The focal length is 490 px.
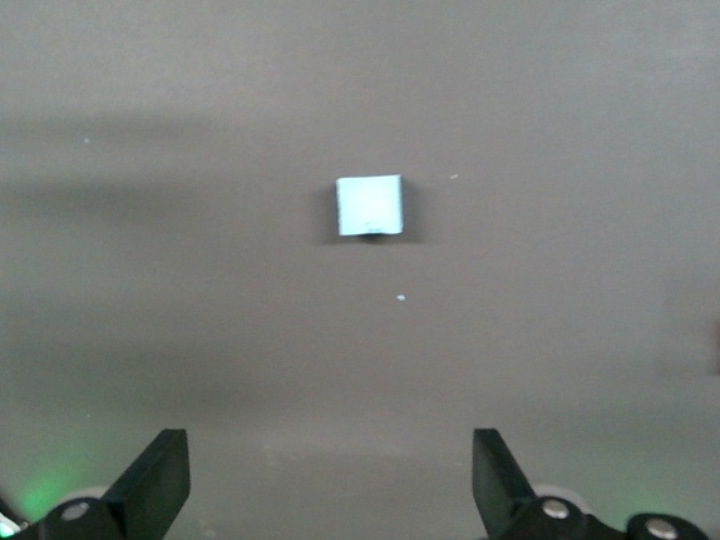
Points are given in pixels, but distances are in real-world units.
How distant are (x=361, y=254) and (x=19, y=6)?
47.0cm

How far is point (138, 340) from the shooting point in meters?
0.597

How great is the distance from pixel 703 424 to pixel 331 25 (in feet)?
2.025

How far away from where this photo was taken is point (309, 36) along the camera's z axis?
0.516 meters

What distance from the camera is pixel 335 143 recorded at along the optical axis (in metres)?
0.536

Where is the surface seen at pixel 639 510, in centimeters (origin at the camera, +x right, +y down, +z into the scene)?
(34.2, 29.6, 59.2)

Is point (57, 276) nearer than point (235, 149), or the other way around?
point (235, 149)

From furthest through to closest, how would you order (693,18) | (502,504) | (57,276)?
(57,276) > (693,18) > (502,504)

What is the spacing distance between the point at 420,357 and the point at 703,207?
345mm

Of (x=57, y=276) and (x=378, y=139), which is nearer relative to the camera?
(x=378, y=139)

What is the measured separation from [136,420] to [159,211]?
0.275m

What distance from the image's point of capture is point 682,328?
0.546m

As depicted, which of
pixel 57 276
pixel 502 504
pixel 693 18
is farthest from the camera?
pixel 57 276

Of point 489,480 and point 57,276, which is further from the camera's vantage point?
point 57,276

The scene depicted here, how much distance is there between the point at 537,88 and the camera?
1.672 feet

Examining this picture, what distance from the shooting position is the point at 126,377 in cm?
60.8

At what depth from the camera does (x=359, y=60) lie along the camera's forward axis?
51.7cm

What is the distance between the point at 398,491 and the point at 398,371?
0.532 ft

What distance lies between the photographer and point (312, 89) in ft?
1.727

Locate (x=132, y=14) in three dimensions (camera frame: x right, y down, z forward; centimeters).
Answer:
(-24.9, -28.0, 52.4)

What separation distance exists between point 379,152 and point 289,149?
100 millimetres

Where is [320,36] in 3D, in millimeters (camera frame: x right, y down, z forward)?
(-42, -248, 515)

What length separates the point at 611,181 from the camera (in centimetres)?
52.2
